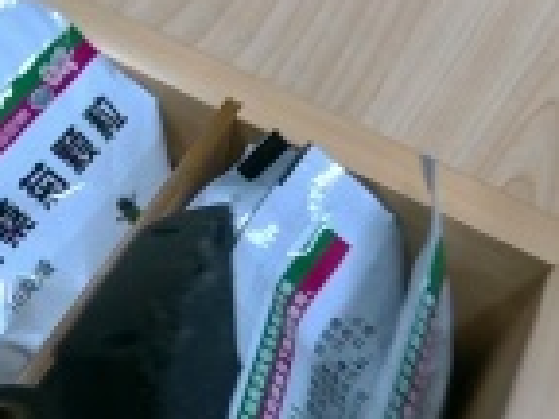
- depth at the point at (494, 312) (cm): 16.5
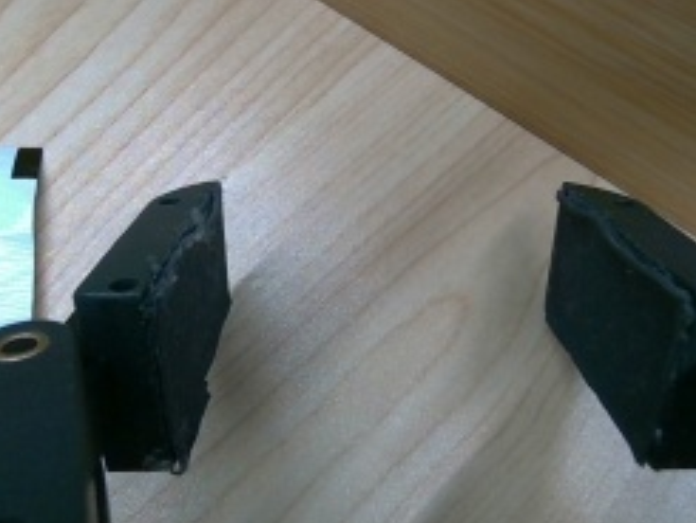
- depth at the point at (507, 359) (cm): 10.2
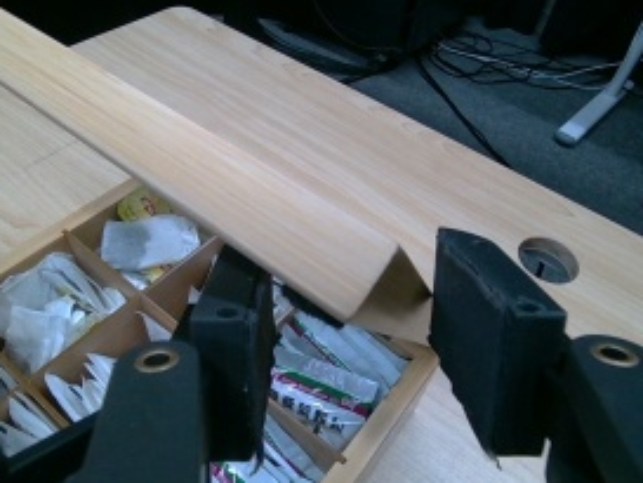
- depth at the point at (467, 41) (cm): 207.9
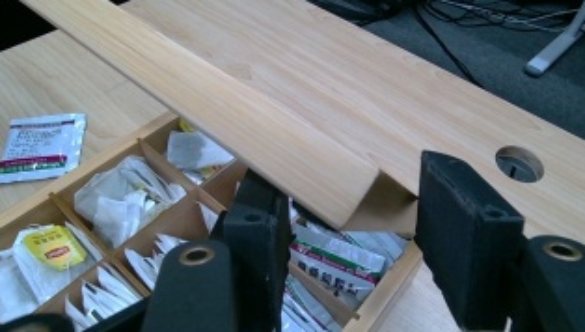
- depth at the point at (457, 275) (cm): 7.7
